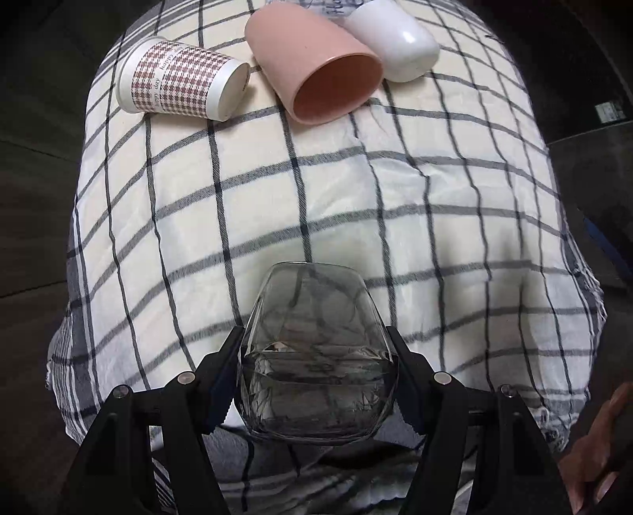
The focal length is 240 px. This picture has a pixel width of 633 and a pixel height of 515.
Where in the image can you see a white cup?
[393,38]

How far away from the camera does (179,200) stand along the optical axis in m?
0.165

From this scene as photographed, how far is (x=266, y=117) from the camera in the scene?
163 mm

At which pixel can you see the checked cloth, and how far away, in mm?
(356, 206), 173 mm

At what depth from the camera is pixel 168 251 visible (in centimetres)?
16.8

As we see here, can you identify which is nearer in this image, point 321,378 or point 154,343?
point 321,378

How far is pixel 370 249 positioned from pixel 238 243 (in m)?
0.097

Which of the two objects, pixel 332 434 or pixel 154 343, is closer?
pixel 332 434

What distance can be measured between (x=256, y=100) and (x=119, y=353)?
0.834 ft

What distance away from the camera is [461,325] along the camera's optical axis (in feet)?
0.620

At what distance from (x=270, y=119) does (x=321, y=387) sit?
0.184 m

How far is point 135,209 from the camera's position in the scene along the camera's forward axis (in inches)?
6.39

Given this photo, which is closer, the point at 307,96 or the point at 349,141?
the point at 307,96

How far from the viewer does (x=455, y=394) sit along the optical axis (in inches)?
2.45

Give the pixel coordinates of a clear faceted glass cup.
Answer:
[316, 349]

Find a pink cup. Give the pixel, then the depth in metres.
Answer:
[316,65], 0.098 metres

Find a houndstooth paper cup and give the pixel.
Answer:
(182, 79)

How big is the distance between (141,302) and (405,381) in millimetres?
205

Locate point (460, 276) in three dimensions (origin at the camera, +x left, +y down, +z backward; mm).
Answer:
(-127, 6, -184)

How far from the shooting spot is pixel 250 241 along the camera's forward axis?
172 mm

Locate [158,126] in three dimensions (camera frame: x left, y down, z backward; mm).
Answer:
(138, -126, -155)

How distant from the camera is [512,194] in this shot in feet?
0.587
